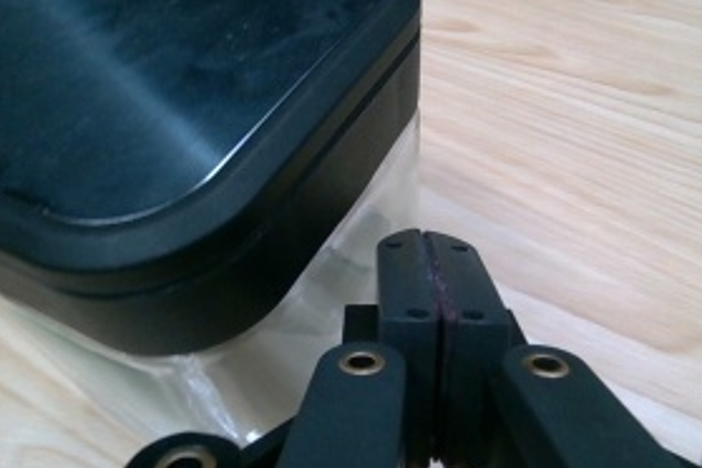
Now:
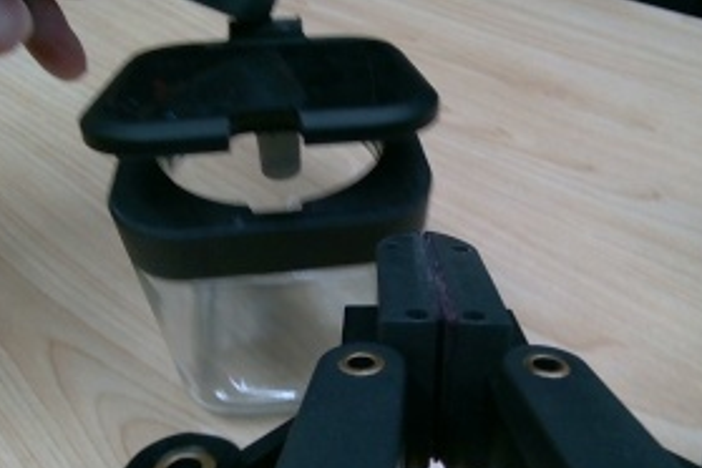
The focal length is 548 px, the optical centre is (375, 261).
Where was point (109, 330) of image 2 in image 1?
[38, 355]
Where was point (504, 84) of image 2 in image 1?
out of view
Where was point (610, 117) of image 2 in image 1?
[684, 20]
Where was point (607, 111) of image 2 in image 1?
[680, 13]
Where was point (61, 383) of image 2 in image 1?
out of view
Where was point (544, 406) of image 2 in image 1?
on the gripper
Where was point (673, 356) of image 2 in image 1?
out of view
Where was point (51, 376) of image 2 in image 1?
out of view
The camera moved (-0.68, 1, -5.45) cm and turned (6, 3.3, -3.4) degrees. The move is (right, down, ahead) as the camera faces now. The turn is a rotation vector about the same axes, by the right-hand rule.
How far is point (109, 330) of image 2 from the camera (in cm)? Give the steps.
Match in image 1: (38, 355)
Lens distortion: small
With the camera's turn undone = (38, 355) rotated by (-6, -3.3, 3.4) degrees = (-23, 398)
Shift in x = -23 − 109 = -132 px
Pixels from centre = -23 − 375 = -398 px
Depth = (focal length × move right − pixels from centre × move ahead) ÷ shift = (548 × (-0.68) − (-398) × (-5.45)) ÷ (-132) = (-372.64 − 2169.1) ÷ (-132) = -2541.74 ÷ (-132) = 19.3 cm
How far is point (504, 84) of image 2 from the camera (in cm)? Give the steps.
Match in image 1: out of view, so can't triangulate
Depth ≈ 32.4 cm
